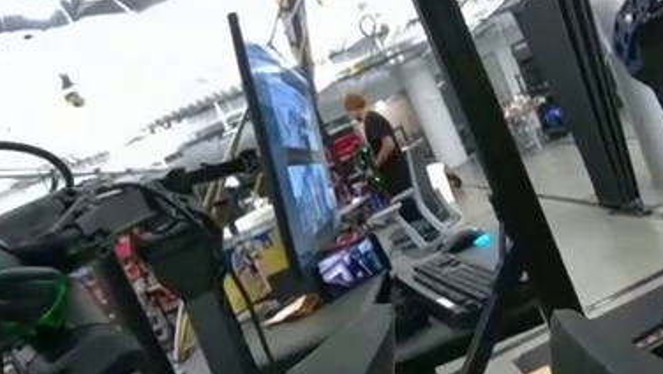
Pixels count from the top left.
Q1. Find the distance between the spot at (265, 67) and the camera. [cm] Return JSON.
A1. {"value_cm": 102.1}

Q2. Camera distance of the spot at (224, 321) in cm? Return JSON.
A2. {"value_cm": 63.7}

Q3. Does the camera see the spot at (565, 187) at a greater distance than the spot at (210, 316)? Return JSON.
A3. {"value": true}

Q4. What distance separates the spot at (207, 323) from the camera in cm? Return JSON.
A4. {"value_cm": 63.8}

